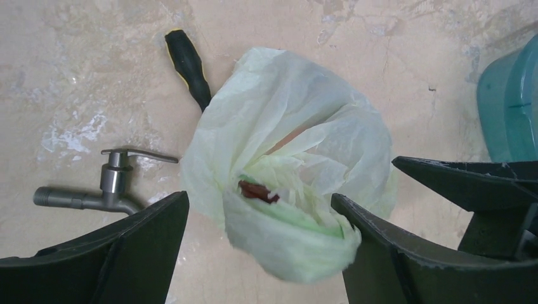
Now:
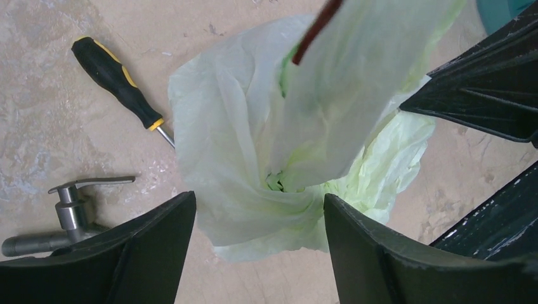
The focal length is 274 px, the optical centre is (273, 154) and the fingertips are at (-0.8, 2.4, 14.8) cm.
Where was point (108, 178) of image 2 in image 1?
[155, 154]
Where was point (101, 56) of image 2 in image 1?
[190, 49]
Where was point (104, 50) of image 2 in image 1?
[193, 45]
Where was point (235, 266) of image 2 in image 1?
[238, 263]
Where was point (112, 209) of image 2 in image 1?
[146, 183]
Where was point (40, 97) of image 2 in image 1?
[116, 66]
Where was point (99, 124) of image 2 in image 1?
[161, 104]
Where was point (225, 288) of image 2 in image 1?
[225, 282]
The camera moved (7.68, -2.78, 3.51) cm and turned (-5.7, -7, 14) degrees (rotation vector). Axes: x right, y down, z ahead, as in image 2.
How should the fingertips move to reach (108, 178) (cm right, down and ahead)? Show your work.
Same point in image 1: (155, 154)
Lens distortion: small
Corrected for the turn = (155, 154) rotated by (5.7, 7, -14) degrees = (193, 151)
Disparity in x = 193 - 108 = 85 px
Pixels from centre = 193 - 273 = -80 px
Depth = (focal length * move right - pixels from centre * move ahead) / disparity = (274 * 7.68 - (-80) * 3.51) / 85 = (2104.32 - (-280.8)) / 85 = 2385.12 / 85 = 28.1 cm
Right of the camera = (x - centre x) * depth / focal length = (108 - 273) * 28.1 / 274 = -16.9 cm
Down from the camera = (y - centre y) * depth / focal length = (178 - 154) * 28.1 / 274 = 2.5 cm
Offset = (right, down, depth) - fingertips = (-16.9, 2.5, 28.1) - (-0.8, 2.4, 14.8) = (-16.1, 0.1, 13.3) cm
Between the fingers? no
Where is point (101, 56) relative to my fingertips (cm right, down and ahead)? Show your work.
Same point in image 1: (190, 49)
Lens distortion: small
Corrected for the turn = (190, 49) rotated by (5.7, 7, -14) degrees = (197, 41)
Disparity in x = 197 - 101 = 96 px
Pixels from centre = 197 - 273 = -76 px
Depth = (focal length * move right - pixels from centre * move ahead) / disparity = (274 * 7.68 - (-76) * 3.51) / 96 = (2104.32 - (-266.76)) / 96 = 2371.08 / 96 = 24.7 cm
Right of the camera ~ -15.7 cm
Down from the camera ~ -9.0 cm
Offset = (right, down, depth) - fingertips = (-15.7, -9.0, 24.7) - (-0.8, 2.4, 14.8) = (-14.9, -11.4, 9.9) cm
Between the fingers? no
